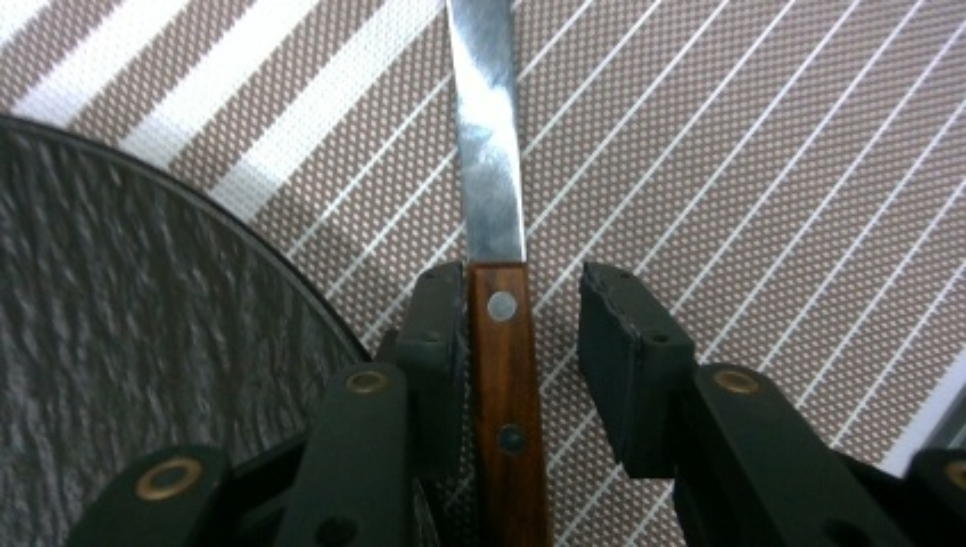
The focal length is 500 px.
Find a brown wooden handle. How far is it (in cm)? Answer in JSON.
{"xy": [511, 468], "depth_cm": 8.5}
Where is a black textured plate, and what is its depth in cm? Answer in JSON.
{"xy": [176, 345], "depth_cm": 9.5}
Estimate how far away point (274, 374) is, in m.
0.093
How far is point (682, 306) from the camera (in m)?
0.117
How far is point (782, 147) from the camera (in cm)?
12.1
